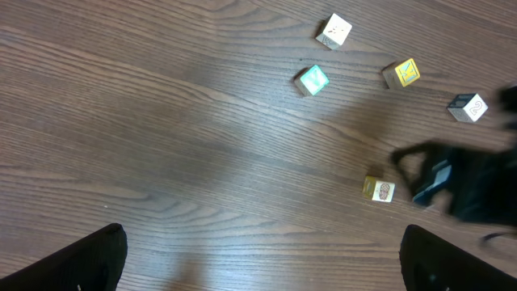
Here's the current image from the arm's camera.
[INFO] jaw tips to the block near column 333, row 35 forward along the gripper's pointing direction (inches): 11.6
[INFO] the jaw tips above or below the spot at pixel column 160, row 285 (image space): above
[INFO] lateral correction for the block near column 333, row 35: right
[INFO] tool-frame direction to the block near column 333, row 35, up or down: up
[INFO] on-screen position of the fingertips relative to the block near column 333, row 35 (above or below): below
